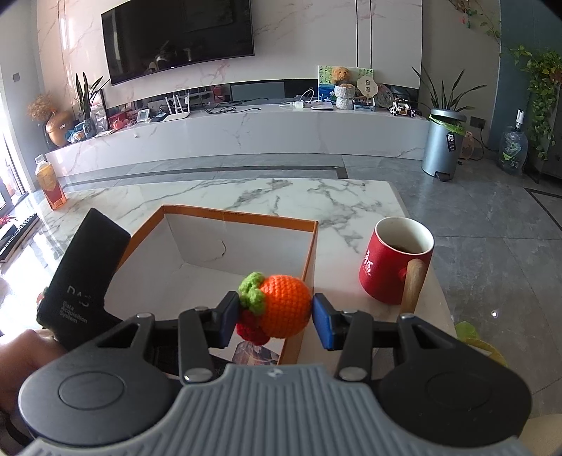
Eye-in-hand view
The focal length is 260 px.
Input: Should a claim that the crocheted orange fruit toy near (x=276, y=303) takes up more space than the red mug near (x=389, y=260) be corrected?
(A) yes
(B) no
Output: (A) yes
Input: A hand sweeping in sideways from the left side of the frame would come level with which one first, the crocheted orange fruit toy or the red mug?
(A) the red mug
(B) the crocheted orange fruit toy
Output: (B) the crocheted orange fruit toy
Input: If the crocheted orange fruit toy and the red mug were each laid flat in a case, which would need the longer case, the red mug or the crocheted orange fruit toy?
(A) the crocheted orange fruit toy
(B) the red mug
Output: (B) the red mug
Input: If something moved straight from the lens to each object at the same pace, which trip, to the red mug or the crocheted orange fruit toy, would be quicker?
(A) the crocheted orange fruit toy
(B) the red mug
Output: (A) the crocheted orange fruit toy
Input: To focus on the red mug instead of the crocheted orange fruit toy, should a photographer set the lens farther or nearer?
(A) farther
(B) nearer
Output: (A) farther
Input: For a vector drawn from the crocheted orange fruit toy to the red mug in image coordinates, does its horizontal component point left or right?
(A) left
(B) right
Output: (B) right
